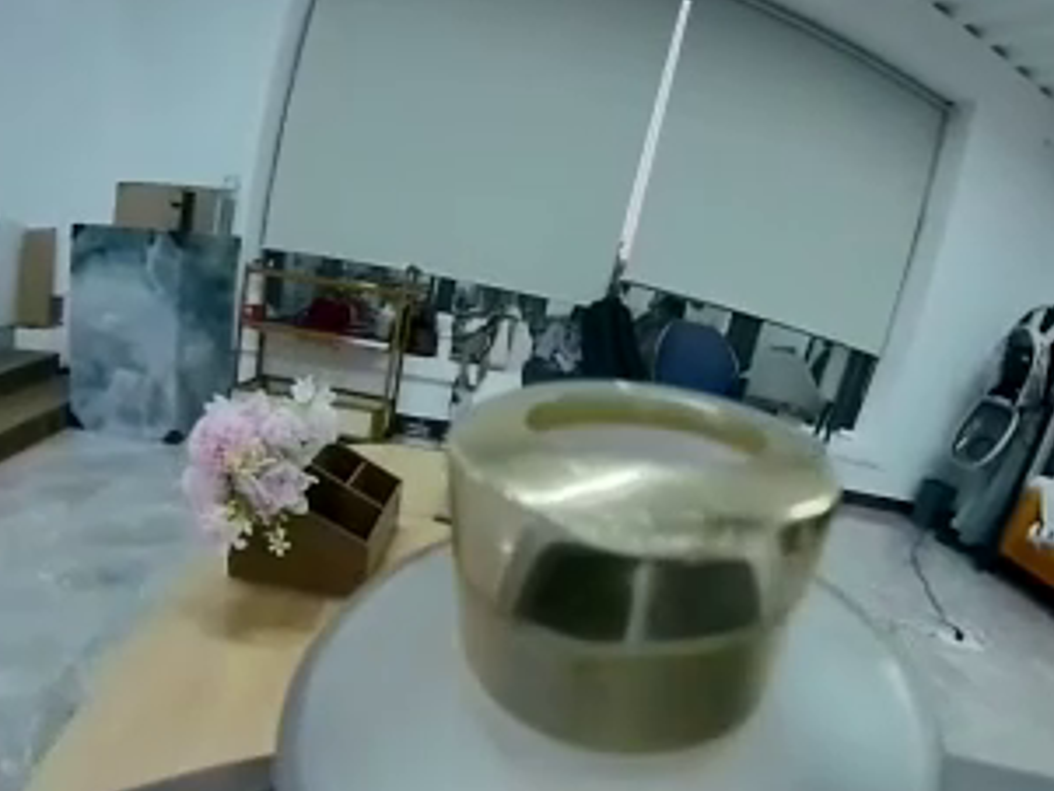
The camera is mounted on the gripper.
the small container seen at 618,736 - width ... 4.5cm
est. distance the gold cap seen at 642,551 to the small container seen at 618,736 ... 2.5cm
the gold cap seen at 642,551 width estimate ... 4.8cm
